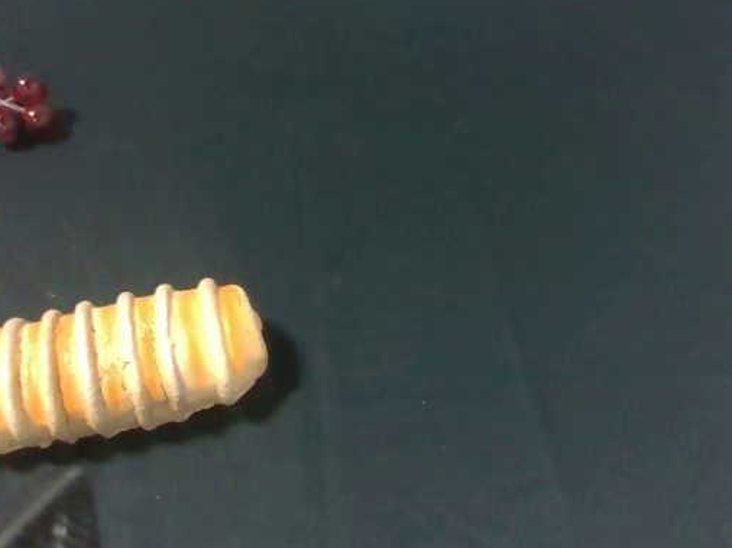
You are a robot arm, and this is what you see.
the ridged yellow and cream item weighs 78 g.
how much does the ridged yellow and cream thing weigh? it weighs 78 g.
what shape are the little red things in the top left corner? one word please round
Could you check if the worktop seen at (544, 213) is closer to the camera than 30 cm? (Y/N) N
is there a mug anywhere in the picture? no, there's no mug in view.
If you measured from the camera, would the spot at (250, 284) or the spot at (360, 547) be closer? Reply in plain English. The spot at (360, 547) is closer to the camera.
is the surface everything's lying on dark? yes, the surface is dark.
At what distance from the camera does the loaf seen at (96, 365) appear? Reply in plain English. I'd say 38.1 cm.
